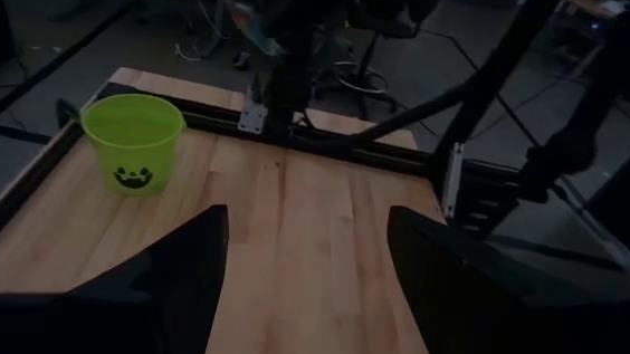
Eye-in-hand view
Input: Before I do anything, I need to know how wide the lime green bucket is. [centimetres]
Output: 14.1 cm
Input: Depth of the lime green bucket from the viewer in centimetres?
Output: 62.0 cm
